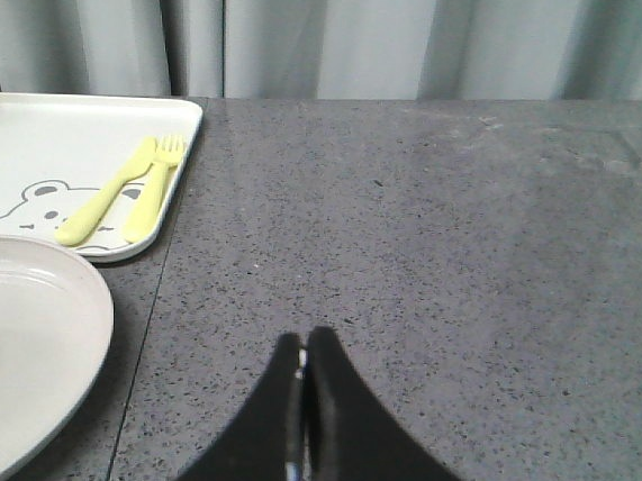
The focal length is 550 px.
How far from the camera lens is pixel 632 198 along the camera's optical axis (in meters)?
0.494

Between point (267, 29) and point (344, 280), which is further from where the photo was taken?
point (267, 29)

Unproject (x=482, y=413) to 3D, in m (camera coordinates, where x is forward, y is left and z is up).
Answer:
(0.303, -0.086, -0.091)

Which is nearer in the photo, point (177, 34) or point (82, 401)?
point (82, 401)

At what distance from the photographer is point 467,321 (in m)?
0.358

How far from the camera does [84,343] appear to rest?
1.030 feet

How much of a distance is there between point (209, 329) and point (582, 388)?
8.54 inches

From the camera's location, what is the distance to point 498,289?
0.385m

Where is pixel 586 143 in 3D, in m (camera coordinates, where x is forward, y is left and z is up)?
(0.579, -0.272, 0.100)

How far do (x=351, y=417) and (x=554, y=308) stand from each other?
0.329 m

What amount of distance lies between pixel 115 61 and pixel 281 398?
2.003ft

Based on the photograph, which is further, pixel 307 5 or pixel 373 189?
pixel 307 5

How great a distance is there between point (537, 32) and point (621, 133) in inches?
5.79

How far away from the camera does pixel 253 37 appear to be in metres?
0.603

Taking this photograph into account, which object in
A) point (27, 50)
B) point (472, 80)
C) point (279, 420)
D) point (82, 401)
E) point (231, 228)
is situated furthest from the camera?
point (472, 80)

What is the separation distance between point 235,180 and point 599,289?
0.295 meters

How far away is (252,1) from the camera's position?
0.578 meters

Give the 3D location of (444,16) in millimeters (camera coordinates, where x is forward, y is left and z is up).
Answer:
(617, -137, 250)

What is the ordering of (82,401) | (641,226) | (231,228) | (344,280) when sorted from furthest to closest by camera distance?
(641,226) → (231,228) → (344,280) → (82,401)

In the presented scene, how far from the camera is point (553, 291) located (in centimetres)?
38.7

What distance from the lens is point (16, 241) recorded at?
0.359 m

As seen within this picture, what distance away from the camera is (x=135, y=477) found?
263 millimetres

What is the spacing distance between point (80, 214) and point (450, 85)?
467 mm
